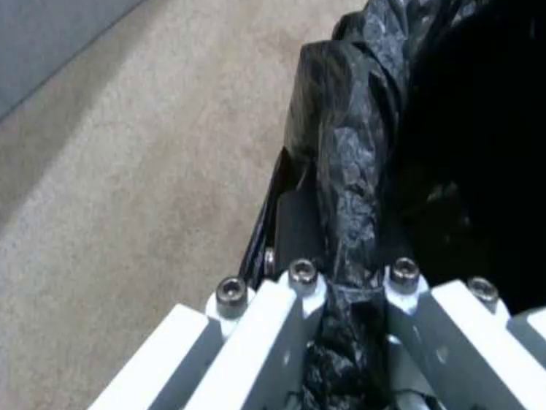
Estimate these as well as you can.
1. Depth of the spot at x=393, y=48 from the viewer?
about 0.122 m
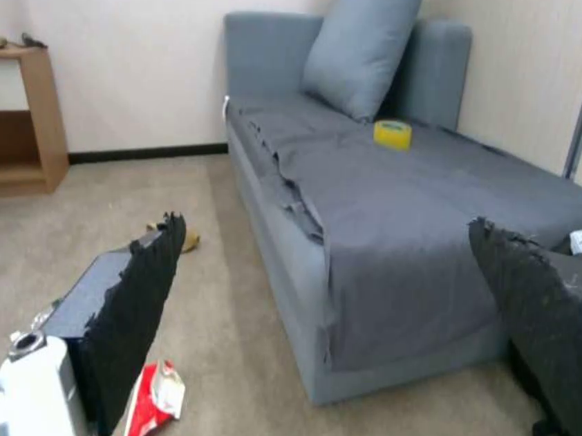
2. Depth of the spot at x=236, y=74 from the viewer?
about 1.735 m
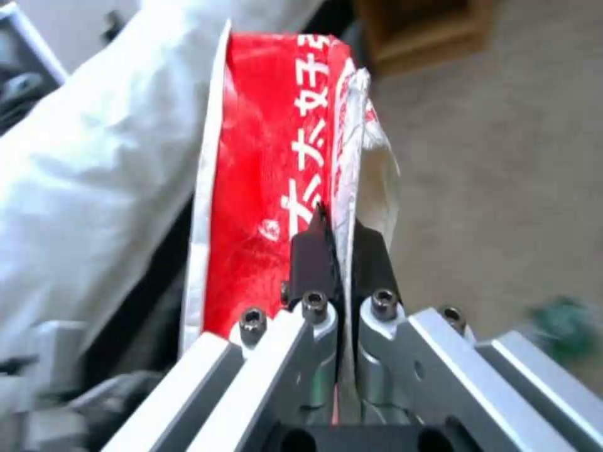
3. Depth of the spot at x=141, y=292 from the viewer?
about 0.659 m
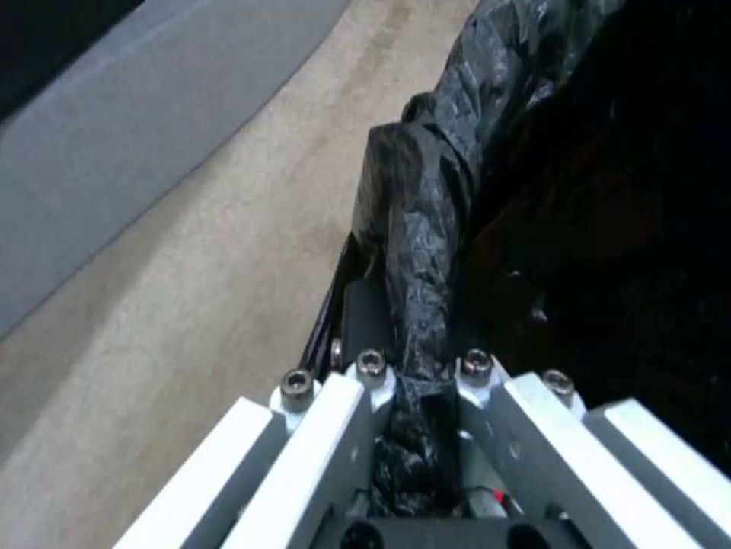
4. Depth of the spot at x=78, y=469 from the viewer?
about 0.397 m
